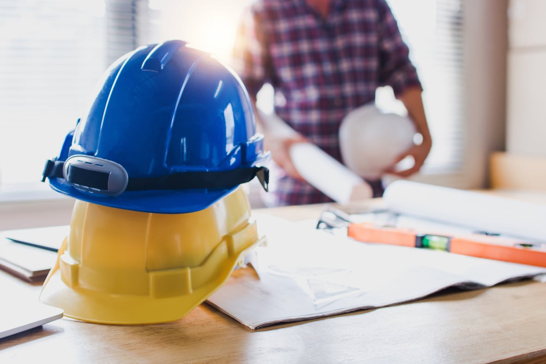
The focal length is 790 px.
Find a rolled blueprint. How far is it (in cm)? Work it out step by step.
Pixel: (320, 166)
Opposite edges: (257, 110), (365, 198)
Span in the image = √((365 − 257)² + (198 − 110)²) = 139 px
Actual span ≈ 30.4 cm
Depth = focal length × actual span / span in the image = 790 × 30.4 / 139 = 172.8 cm
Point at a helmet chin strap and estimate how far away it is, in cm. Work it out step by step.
Pixel: (155, 183)
Opposite edges: (42, 178), (268, 179)
Span in the image = √((268 − 42)² + (179 − 178)²) = 226 px
Actual span ≈ 27.3 cm
Depth = focal length × actual span / span in the image = 790 × 27.3 / 226 = 95.4 cm
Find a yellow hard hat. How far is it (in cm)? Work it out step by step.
Pixel: (148, 260)
Opposite edges: (43, 288), (256, 232)
Span in the image = √((256 − 43)² + (288 − 232)²) = 220 px
Actual span ≈ 26.8 cm
Depth = focal length × actual span / span in the image = 790 × 26.8 / 220 = 96.2 cm
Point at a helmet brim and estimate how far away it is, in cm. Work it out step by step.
Pixel: (147, 198)
Opposite edges: (51, 185), (233, 190)
Span in the image = √((233 − 51)² + (190 − 185)²) = 182 px
Actual span ≈ 21.7 cm
Depth = focal length × actual span / span in the image = 790 × 21.7 / 182 = 94.2 cm
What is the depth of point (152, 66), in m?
0.96
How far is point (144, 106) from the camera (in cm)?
94.5
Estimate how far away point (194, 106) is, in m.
0.96
